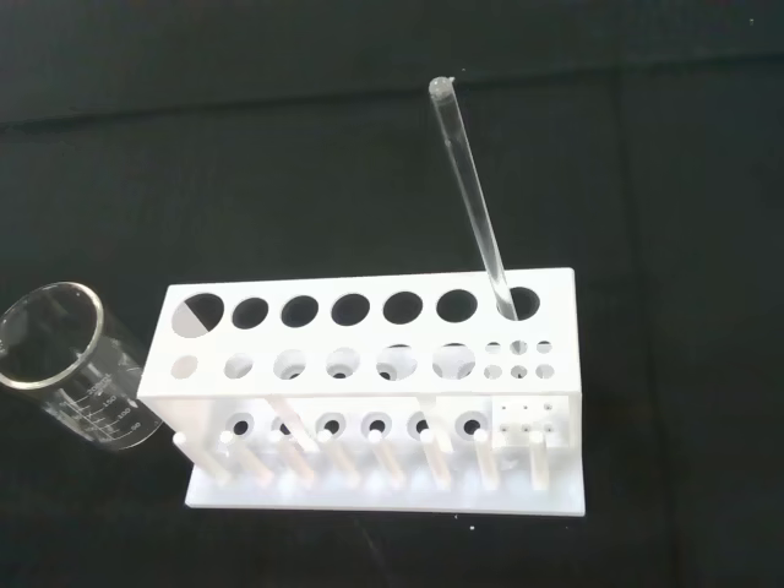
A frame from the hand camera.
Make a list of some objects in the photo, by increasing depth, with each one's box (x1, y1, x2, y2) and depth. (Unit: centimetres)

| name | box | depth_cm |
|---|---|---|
| glass stirring rod | [429, 77, 517, 321] | 24.1 |
| white test tube rack | [140, 268, 584, 516] | 36.3 |
| glass beaker | [0, 283, 162, 451] | 45.5 |

